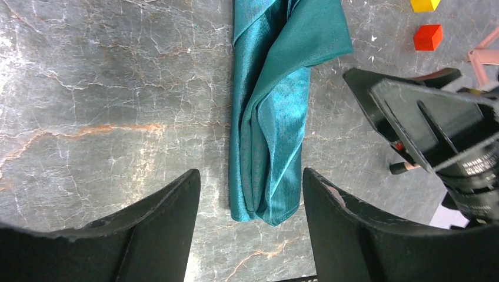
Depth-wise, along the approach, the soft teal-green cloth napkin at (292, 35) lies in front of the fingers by 4.7 in.
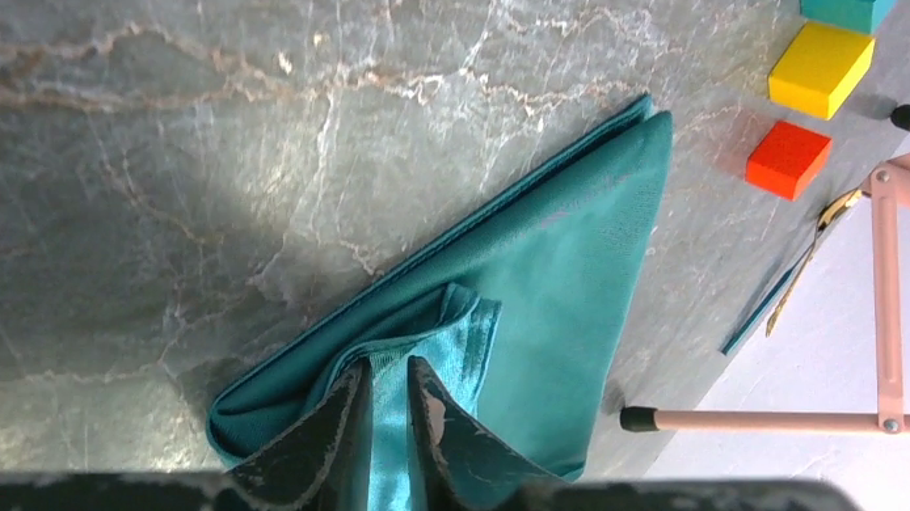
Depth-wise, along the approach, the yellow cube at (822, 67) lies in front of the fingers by 5.2 in.
